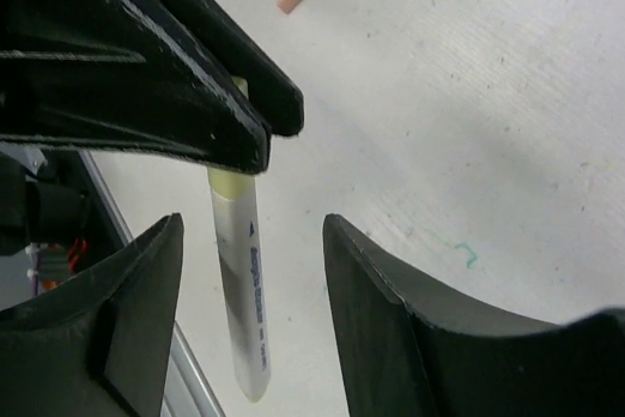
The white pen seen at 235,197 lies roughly 26 mm from the fingertips.
